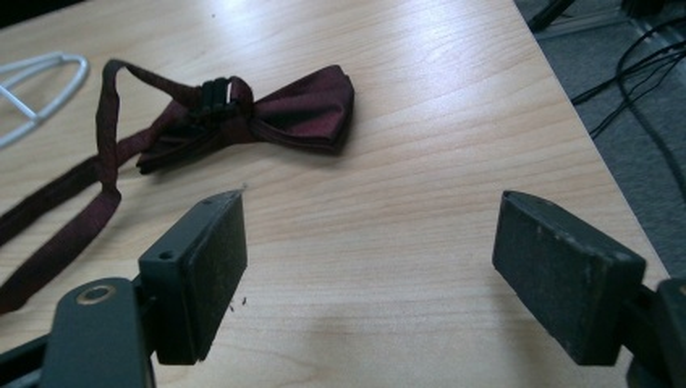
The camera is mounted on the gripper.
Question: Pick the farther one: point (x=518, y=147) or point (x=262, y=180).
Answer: point (x=262, y=180)

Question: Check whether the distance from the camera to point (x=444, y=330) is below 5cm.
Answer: no

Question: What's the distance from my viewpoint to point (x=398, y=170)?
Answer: 14.8cm

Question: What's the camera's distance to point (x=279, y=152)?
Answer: 17.7cm

